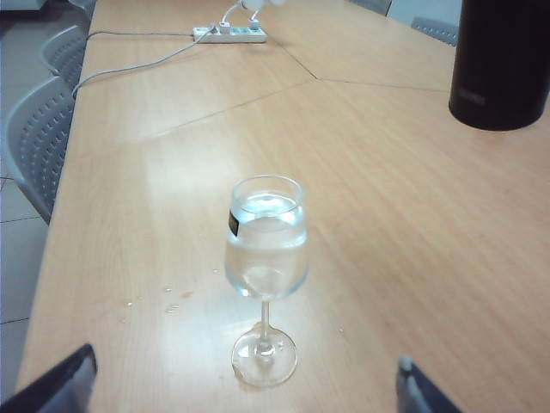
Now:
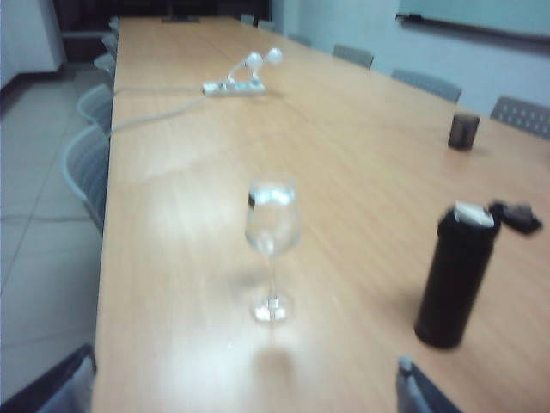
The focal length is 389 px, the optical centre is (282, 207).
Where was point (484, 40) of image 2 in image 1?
out of view
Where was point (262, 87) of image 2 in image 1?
[262, 33]
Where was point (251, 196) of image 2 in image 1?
[234, 214]
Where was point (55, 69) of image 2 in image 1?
[38, 7]
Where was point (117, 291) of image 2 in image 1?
[54, 315]
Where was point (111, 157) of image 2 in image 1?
[74, 116]
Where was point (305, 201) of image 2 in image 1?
[310, 186]
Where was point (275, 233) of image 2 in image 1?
[268, 271]
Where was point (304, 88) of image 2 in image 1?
[311, 36]
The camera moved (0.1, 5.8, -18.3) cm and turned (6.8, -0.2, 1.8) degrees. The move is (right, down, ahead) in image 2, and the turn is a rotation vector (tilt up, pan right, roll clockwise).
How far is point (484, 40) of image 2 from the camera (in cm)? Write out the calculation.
Same point in image 1: out of view, so can't triangulate
Depth ≈ 260.7 cm
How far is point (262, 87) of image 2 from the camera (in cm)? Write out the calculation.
Same point in image 1: (262, 33)
Lens distortion: small
Without the rotation = (262, 33) rotated by (-6.8, 0.2, -1.8) degrees = (260, 87)
Parallax in x = 260 − 262 = -2 px, too small to triangulate
Depth ≈ 175.2 cm
